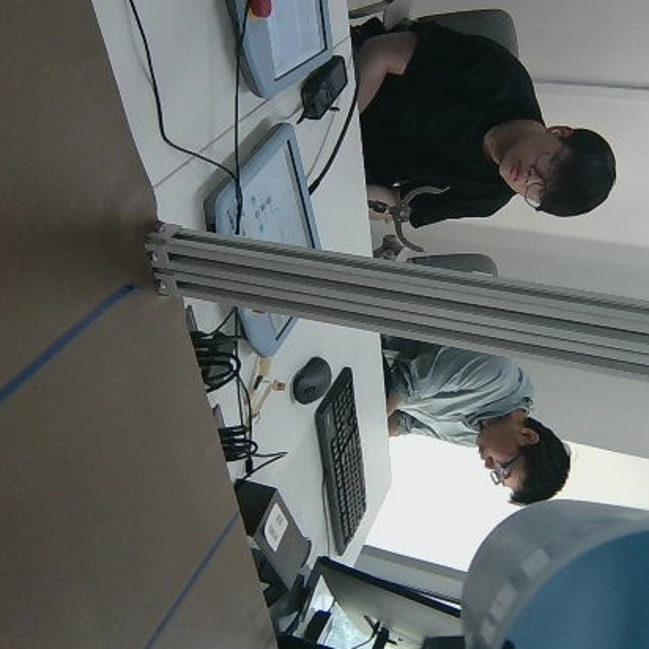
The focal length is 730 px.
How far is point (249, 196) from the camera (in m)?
0.976
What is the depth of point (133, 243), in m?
0.655
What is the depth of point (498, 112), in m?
1.686
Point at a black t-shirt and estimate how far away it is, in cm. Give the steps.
Location: (430, 114)
Edge pixels: (420, 185), (500, 46)
Span in pixels = √((500 - 420)² + (185 - 46)²) = 160 px
True span ≈ 39.1 cm
Distance from the camera = focal length × true span / span in pixels = 730 × 39.1 / 160 = 178.4 cm
